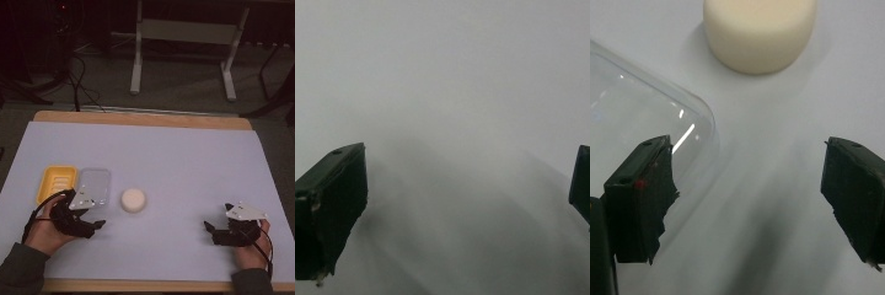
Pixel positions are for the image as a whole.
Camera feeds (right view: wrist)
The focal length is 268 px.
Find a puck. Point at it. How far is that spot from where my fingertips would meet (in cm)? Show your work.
Where the fingertips would meet: at (746, 165), depth ≈ 11.4 cm
Puck: at (760, 31), depth ≈ 13.6 cm
Ahead = object depth - fingertip depth = 13.6 - 11.4 = 2.2 cm
Right of the fingertips ≈ 0.9 cm
Down from the fingertips ≈ -6.7 cm
Straight-line distance = √(ahead² + right² + down²) = √(2.2² + 0.9² + (-6.7)²) = 7.1 cm
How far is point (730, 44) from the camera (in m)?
0.14
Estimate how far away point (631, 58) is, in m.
0.18
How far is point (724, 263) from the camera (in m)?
0.13
